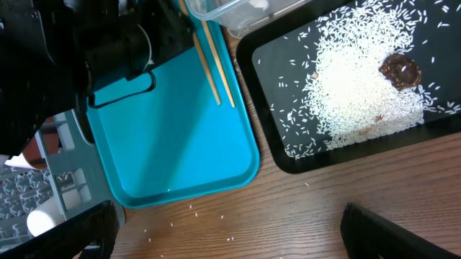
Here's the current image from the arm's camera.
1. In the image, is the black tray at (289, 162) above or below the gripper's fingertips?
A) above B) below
A)
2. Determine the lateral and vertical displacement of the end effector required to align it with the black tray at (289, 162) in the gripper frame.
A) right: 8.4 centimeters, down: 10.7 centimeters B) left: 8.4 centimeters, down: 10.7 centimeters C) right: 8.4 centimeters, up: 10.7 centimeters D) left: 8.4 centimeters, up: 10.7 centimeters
A)
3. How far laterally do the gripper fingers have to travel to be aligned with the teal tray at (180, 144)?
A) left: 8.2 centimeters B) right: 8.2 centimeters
A)
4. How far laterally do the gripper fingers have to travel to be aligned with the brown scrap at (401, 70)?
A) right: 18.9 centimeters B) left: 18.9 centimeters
A)
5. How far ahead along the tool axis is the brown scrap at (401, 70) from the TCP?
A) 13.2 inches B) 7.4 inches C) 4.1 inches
B)
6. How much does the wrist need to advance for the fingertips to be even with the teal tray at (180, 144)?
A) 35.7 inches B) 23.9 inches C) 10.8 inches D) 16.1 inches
C)
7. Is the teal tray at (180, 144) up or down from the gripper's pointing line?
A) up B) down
B)
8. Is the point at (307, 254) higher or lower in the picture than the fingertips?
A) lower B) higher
A)
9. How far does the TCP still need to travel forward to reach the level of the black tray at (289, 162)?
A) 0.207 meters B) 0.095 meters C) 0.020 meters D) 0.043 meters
A)
